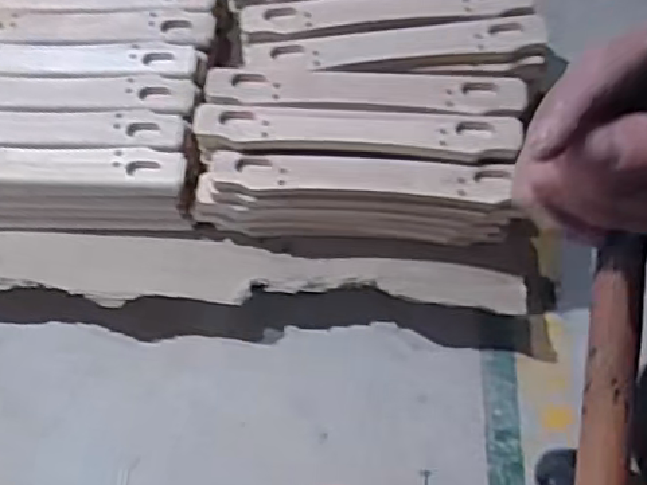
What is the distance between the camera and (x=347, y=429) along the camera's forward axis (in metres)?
1.347

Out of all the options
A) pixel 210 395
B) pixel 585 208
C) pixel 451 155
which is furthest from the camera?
pixel 210 395

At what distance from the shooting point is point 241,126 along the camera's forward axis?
47.82 inches

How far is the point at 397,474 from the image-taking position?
1.331 m

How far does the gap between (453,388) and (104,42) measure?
86.5 cm

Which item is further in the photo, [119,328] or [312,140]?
[119,328]

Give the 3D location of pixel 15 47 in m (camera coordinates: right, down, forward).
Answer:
(-0.558, -0.354, 1.346)

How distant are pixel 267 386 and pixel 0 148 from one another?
24.13 inches

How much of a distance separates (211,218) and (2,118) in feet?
1.324

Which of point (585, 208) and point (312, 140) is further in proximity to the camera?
point (312, 140)

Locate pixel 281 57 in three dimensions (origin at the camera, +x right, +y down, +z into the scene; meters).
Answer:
(-0.071, -0.315, 1.309)

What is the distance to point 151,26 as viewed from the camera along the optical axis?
1.346m

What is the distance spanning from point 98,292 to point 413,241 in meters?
0.539

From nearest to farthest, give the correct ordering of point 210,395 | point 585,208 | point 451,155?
point 585,208, point 451,155, point 210,395

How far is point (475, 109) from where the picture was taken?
4.039ft

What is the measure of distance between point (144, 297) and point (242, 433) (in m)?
0.284

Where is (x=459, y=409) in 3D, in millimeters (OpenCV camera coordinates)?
(224, 279, 1361)

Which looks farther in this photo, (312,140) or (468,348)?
(468,348)

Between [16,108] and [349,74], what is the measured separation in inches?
22.72

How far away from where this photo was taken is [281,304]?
1346mm

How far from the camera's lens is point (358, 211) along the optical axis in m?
1.252

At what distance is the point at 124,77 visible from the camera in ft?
4.304

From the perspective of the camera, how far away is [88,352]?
1.396 metres
